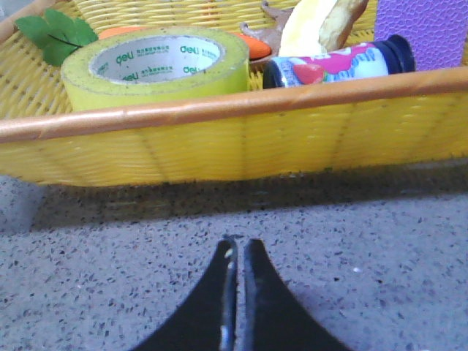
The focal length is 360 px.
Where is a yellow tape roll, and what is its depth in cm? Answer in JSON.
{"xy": [153, 65], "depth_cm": 26.0}
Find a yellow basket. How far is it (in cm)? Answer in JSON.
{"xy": [398, 118], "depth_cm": 15.4}
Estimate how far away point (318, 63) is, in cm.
20.2
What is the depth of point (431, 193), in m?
0.205
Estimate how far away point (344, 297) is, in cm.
15.9
